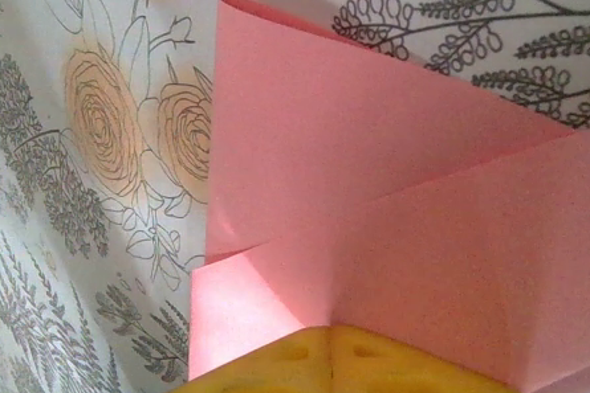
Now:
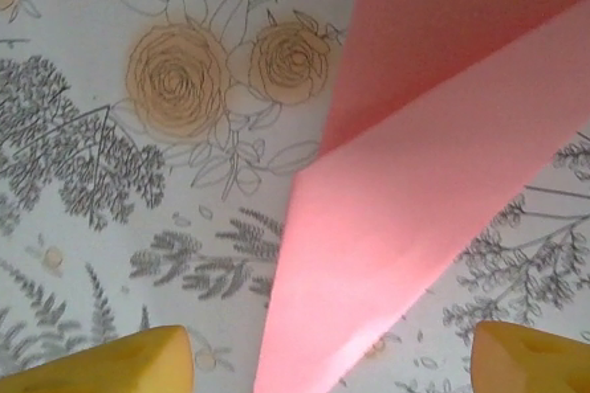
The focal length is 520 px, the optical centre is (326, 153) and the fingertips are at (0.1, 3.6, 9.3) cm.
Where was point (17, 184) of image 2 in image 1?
[20, 181]
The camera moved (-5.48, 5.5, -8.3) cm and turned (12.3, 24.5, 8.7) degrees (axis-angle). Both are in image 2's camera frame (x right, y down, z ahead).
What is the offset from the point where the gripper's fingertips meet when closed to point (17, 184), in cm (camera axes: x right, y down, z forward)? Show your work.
Match in image 1: (20, 181)
Lens distortion: small
Corrected for the turn = (20, 181) rotated by (-12.3, -24.5, -8.7) degrees = (-430, 442)
Shift in x = -430 − 17 = -447 px
Pixels from centre = -430 − 326 = -756 px
Depth = (focal length × move right − pixels from centre × move ahead) / shift = (520 × (-5.48) − (-756) × (-8.3)) / (-447) = (-2849.6 − 6274.8) / (-447) = -9124.4 / (-447) = 20.4 cm
Right of the camera = (x − centre x) × depth / focal length = (17 − 326) × 20.4 / 520 = -12.1 cm
Down from the camera = (y − centre y) × depth / focal length = (184 − 153) × 20.4 / 520 = 1.2 cm
Offset = (right, down, depth) − fingertips = (-12.1, 1.2, 20.4) − (0.1, 3.6, 9.3) = (-12.2, -2.4, 11.1) cm
Would the fingertips close on that exact spot? no
